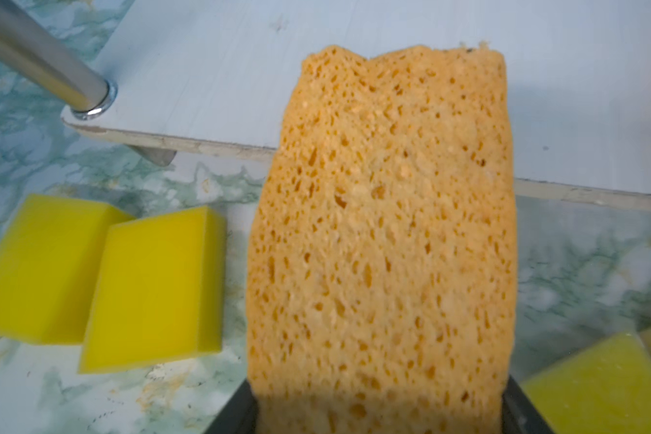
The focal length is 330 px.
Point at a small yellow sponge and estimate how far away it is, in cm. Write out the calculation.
Position in the image: (155, 321)
Edge pixels: (96, 287), (222, 293)
Span in the image = √((222 − 96)² + (293 − 287)²) = 126 px
Real span ≈ 7.7 cm
Depth = focal length × real span / span in the image = 330 × 7.7 / 126 = 20.2 cm
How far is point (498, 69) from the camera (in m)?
0.09
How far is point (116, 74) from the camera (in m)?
0.22
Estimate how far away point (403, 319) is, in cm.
7.3
